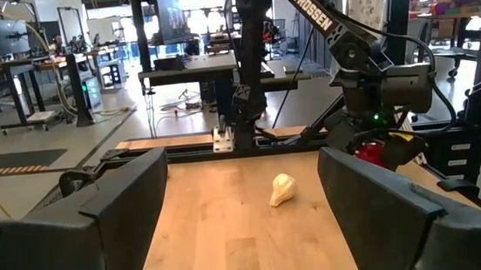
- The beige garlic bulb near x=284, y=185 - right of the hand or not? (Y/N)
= Y
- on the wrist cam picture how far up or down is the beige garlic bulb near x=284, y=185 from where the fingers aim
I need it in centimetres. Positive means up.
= -24.0
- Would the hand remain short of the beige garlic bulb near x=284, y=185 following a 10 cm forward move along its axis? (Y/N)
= Y
